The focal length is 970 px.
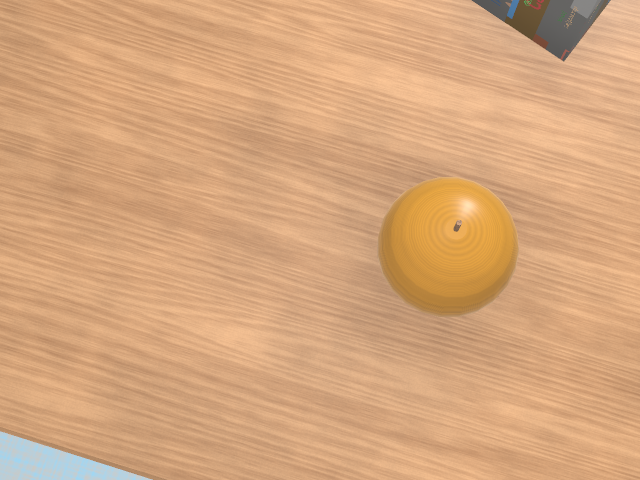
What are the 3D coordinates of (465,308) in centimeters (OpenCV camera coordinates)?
(6.7, 3.1, 44.7)

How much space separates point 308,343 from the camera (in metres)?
0.48

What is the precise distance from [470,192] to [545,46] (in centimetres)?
12.4

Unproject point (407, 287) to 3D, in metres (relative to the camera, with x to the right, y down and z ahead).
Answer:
(0.040, 0.022, 0.445)

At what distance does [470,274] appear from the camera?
434 millimetres

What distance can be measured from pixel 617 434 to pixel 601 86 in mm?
182

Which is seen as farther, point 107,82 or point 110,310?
point 107,82

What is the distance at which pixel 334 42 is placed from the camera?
526mm

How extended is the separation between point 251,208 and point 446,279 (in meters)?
0.12

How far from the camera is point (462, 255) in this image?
0.43m

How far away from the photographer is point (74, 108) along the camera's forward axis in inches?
20.29

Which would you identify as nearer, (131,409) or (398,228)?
(398,228)

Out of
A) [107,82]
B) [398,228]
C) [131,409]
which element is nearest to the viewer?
[398,228]

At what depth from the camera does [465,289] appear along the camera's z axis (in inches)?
17.18

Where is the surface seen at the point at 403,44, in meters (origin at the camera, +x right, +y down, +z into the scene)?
(0.045, -0.105, 0.525)

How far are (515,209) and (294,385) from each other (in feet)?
0.47

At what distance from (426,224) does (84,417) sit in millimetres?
190

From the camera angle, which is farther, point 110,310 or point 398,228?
point 110,310

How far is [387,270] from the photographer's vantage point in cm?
45.2

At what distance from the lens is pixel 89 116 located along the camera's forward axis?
1.687 feet

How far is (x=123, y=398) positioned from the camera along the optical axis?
18.68 inches

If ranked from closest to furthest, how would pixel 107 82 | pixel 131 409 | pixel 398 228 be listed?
pixel 398 228
pixel 131 409
pixel 107 82

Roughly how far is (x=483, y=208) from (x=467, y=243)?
0.063ft
